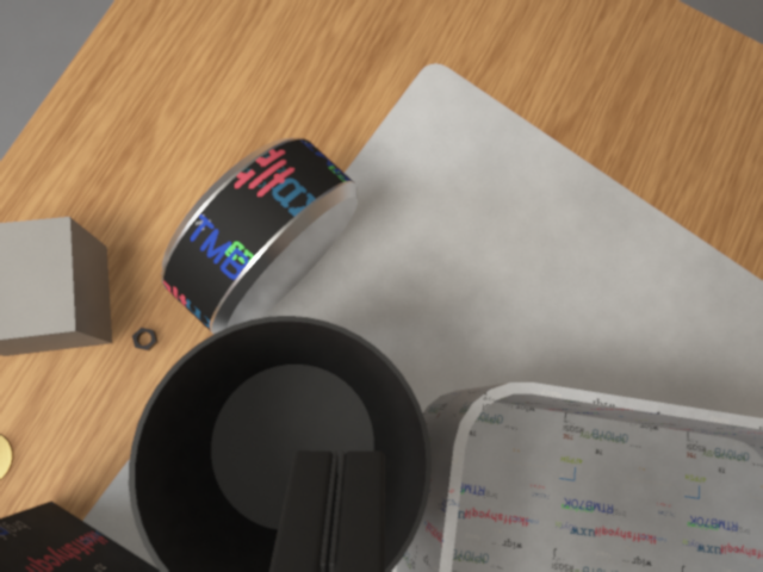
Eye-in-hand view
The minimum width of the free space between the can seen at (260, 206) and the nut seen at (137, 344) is 29 mm.
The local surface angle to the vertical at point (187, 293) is 25 degrees.
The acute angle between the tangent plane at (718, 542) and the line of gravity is 90 degrees.
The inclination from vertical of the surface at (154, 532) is 0 degrees.
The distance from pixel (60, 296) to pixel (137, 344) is 48 mm.
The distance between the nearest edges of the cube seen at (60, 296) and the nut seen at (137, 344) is 10 mm.
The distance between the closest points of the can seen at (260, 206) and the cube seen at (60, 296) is 34 mm.
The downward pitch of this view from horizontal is 77 degrees.
